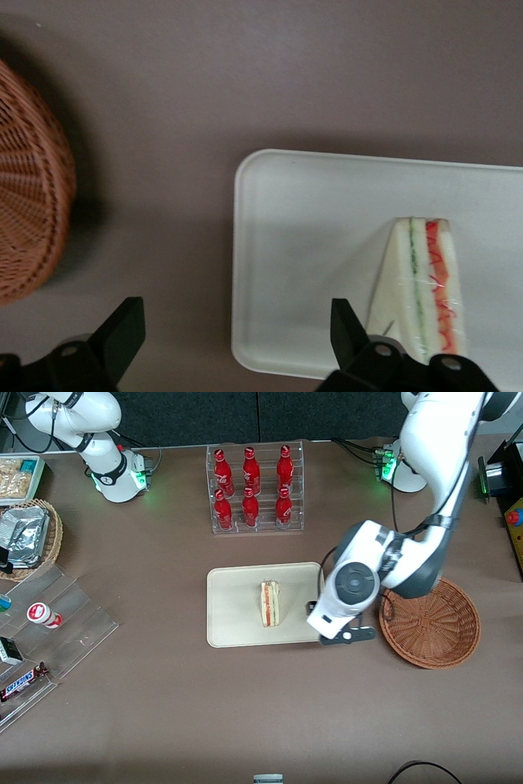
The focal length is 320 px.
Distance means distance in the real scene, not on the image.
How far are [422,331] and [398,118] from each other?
0.588 ft

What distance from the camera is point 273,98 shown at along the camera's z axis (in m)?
0.281

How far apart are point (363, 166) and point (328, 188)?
3.7 centimetres

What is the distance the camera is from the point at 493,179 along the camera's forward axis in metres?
0.283

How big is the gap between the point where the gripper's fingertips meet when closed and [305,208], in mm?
162

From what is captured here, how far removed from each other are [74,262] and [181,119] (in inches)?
8.41

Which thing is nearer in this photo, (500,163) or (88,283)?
(500,163)

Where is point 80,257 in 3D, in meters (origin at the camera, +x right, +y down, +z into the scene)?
(-0.208, 0.065, 0.358)

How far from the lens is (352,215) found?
0.308m

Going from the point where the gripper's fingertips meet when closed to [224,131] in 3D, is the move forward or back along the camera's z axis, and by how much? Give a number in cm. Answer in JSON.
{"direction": "forward", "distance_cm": 13.2}

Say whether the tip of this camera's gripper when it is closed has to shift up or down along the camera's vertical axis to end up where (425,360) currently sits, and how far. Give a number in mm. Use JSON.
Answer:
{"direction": "down", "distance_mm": 73}

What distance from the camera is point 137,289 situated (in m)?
0.365

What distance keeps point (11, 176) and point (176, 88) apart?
7.55 inches

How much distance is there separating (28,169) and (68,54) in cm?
11.9

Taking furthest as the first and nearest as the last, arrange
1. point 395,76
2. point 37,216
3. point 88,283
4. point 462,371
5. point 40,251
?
point 88,283 > point 37,216 > point 40,251 > point 395,76 > point 462,371

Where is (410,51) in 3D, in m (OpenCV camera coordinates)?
(0.120, -0.121, 0.257)

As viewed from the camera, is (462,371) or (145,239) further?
(145,239)

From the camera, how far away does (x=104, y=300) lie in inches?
14.80

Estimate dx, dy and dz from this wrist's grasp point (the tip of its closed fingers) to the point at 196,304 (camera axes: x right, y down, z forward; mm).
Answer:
(-65, 67, 200)

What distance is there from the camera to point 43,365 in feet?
0.326

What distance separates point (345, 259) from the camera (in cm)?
32.4

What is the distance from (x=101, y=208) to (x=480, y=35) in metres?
0.378

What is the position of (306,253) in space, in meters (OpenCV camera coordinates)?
(0.044, 0.054, 0.326)

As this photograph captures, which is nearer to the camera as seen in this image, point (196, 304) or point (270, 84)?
point (270, 84)

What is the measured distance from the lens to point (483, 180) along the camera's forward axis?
0.933ft

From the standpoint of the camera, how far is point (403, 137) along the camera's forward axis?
0.279 m

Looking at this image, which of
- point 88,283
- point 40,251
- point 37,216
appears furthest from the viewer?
point 88,283
